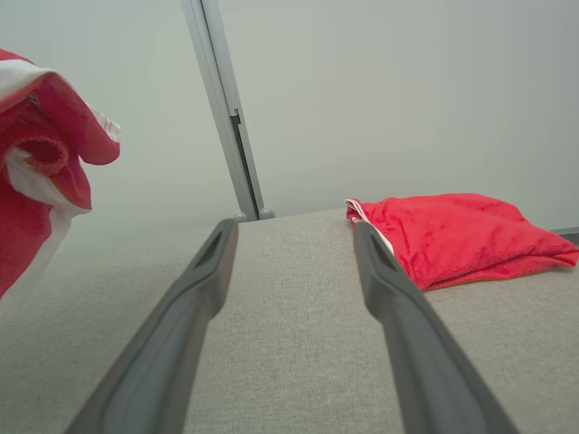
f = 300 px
Point x=547, y=76 appears at a camera distance of 59 centimetres.
Point x=509, y=383 sits 20 centimetres from the camera.
The estimated depth of point x=526, y=102 from the camera is 62 centimetres.
Measured from the camera, the farther of point x=555, y=330 and point x=187, y=75 is point x=187, y=75.
The distance from the camera to point x=366, y=341 is 25 centimetres.
The distance separating point x=547, y=76 and point x=366, y=341 is roughly 72 centimetres.
From the viewpoint of this photo, point x=309, y=357 is 24 centimetres away.
